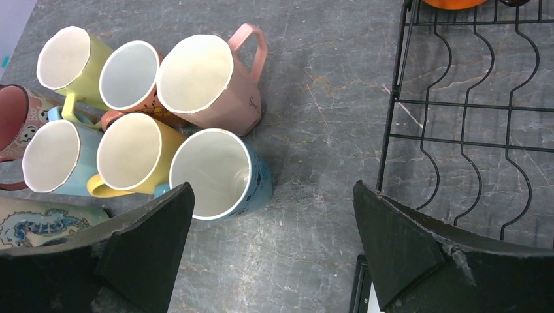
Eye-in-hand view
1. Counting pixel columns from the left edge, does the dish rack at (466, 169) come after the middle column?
yes
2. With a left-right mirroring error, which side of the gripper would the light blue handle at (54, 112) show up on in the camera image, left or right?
right
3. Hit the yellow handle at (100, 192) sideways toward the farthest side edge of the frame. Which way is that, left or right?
right
